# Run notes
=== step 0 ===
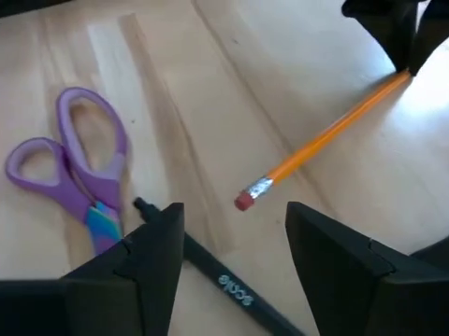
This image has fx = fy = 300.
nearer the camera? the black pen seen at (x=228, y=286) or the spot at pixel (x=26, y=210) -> the black pen seen at (x=228, y=286)
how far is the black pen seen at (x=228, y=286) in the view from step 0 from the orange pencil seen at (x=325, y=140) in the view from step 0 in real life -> about 10.7 cm
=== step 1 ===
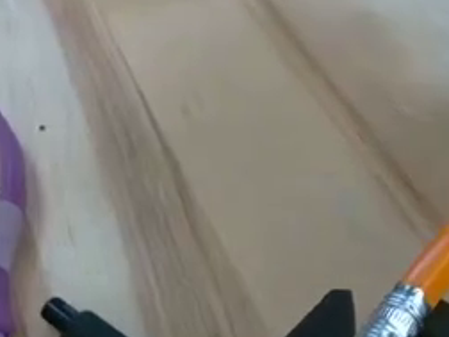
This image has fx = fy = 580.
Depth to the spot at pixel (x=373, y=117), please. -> about 17.6 cm
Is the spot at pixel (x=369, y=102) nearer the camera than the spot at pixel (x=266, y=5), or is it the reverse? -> the spot at pixel (x=369, y=102)
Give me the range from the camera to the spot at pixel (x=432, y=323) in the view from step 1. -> about 8.3 cm
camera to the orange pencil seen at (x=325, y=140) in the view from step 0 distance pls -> about 19.2 cm
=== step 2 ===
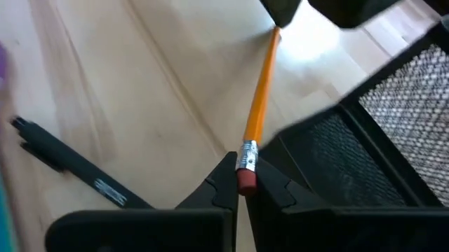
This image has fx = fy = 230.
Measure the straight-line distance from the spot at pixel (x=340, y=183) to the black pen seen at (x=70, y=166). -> about 16.8 cm
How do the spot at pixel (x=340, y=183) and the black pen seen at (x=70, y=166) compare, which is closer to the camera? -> the black pen seen at (x=70, y=166)
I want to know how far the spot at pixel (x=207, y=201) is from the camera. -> about 6.2 cm
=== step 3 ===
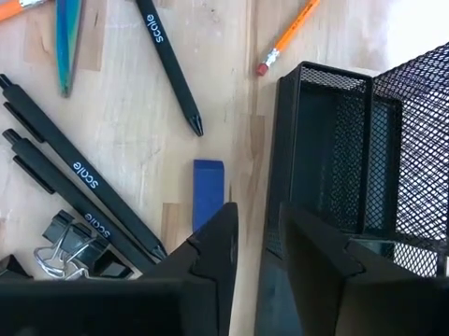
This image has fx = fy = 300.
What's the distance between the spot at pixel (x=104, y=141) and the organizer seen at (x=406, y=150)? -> about 20.6 cm
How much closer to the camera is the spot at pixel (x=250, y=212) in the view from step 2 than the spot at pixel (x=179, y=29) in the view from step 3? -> 11.2 cm
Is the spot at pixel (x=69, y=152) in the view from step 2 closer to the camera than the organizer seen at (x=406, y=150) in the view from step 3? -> yes
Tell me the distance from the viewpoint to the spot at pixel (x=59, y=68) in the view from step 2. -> about 15.1 cm
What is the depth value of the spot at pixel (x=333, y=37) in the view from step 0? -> about 24.4 cm
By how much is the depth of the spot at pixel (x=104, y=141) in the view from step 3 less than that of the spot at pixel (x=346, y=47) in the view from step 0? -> 4.9 cm
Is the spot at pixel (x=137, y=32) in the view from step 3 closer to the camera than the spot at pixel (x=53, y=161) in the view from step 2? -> no
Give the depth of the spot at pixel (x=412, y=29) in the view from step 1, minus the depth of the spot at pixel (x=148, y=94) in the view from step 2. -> 4.1 cm
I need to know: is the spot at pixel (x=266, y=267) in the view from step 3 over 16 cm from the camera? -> yes
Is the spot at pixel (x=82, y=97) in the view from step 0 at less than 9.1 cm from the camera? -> no
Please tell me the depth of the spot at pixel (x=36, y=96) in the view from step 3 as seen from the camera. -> about 18.2 cm
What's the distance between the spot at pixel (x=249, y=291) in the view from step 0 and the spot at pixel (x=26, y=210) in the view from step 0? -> about 13.1 cm
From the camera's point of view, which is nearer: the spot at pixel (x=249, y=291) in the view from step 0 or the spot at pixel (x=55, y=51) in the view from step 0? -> the spot at pixel (x=249, y=291) in the view from step 0
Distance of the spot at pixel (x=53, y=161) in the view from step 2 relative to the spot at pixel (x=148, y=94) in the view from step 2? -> about 6.8 cm
